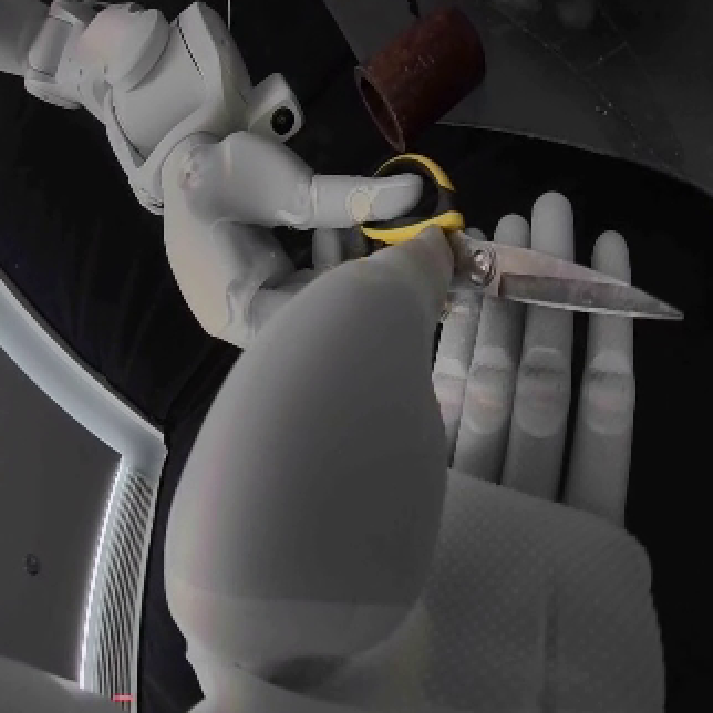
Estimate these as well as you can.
| the brown cylinder seen at (419, 76) camera range (cm) | 21 |
| depth of the spot at (486, 67) (cm) | 22 |
| distant one of the spot at (592, 169), the spot at (160, 375) | spot at (160, 375) |
| relative depth the spot at (158, 308) wrt the spot at (435, 52) (cm) | 98 |
| the spot at (579, 167) depth from viewpoint (cm) | 18 |
